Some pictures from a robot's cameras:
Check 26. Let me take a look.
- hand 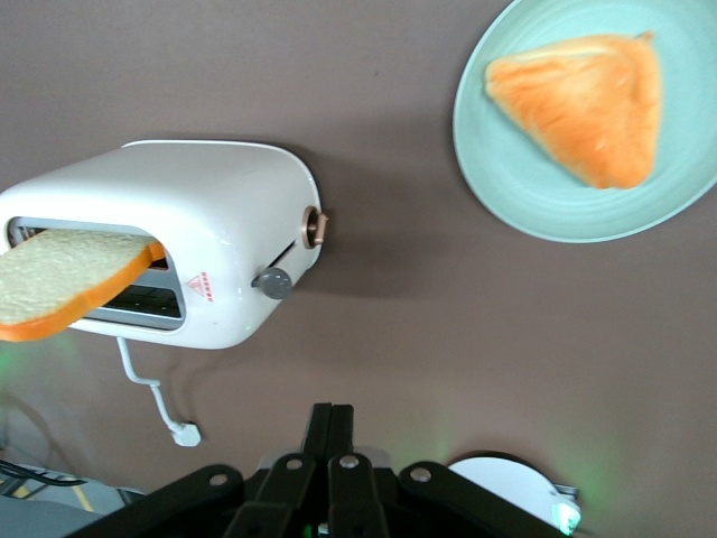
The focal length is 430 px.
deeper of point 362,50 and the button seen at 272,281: Point 362,50.
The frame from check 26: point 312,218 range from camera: 39.2cm.
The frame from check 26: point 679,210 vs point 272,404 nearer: Point 679,210.
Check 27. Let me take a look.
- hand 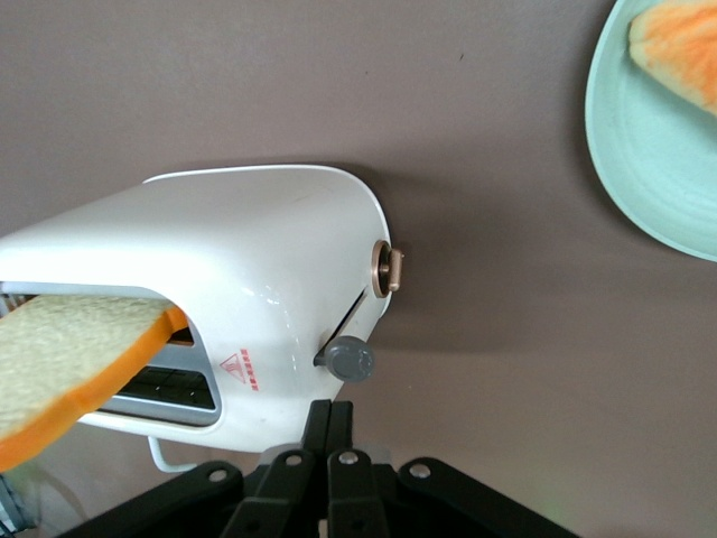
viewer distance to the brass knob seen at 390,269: 29.3cm.
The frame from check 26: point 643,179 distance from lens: 32.5cm.
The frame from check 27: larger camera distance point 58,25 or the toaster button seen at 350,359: Point 58,25.
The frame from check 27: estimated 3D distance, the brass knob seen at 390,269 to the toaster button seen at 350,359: 10.4cm.
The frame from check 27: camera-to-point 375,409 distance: 41.1cm.
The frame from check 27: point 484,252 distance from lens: 31.3cm.
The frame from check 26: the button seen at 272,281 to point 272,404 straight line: 34.1cm.
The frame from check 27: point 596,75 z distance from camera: 22.7cm.
